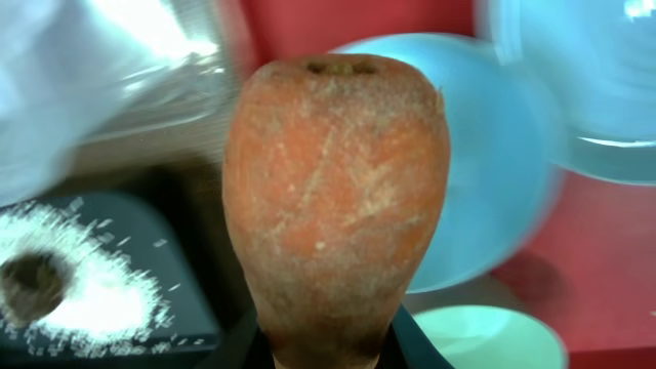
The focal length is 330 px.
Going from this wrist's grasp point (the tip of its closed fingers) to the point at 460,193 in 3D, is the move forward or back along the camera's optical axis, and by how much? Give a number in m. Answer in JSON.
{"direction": "forward", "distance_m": 0.082}

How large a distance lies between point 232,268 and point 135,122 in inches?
4.38

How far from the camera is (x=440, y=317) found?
17.8cm

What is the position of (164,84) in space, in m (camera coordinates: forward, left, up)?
(0.169, 0.084, 0.052)

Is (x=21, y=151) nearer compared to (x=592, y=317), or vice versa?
(x=21, y=151)

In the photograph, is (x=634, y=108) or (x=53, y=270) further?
(x=53, y=270)

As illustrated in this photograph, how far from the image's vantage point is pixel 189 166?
0.633ft

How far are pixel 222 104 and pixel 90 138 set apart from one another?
3.28 inches

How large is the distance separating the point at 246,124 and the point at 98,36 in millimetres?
152

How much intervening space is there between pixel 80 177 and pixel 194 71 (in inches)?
4.11

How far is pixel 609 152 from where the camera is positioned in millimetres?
166

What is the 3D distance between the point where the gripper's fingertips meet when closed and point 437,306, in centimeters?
9.8

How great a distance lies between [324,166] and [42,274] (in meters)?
0.27

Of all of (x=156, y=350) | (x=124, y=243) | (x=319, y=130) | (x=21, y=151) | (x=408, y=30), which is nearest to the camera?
(x=319, y=130)

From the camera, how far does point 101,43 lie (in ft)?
0.52

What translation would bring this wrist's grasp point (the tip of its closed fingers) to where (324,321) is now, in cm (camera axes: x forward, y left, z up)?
(-3.7, 0.0, 1.0)

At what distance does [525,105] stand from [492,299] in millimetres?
100

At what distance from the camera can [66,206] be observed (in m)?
0.21

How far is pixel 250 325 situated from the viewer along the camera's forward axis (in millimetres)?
69

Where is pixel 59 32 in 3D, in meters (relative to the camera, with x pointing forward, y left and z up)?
(0.155, 0.126, 0.072)

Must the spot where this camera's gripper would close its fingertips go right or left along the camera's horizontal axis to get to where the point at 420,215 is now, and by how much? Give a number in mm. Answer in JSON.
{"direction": "right", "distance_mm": 16}

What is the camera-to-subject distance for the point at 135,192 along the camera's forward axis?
20.2 centimetres

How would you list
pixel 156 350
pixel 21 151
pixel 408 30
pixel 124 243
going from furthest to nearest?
pixel 156 350
pixel 124 243
pixel 21 151
pixel 408 30

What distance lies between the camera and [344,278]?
54mm

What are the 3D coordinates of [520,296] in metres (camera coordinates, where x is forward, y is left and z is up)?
(0.228, -0.133, -0.077)

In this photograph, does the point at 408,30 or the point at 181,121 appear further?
the point at 181,121

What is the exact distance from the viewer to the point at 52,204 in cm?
21.1
